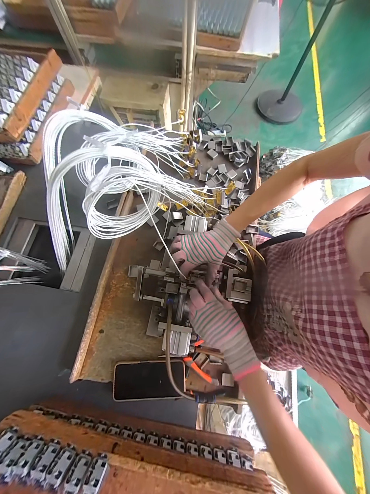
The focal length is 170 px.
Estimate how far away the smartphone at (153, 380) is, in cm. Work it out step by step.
Opposite edges: (113, 382), (185, 378)
Real size parallel to the image plane ≈ 16.6 cm
Apparent size = √((185 − 113)² + (382 − 378)²) = 72 px
Distance from the camera = focal length × real size ÷ apparent size = 170 × 16.6 ÷ 72 = 39.2 cm
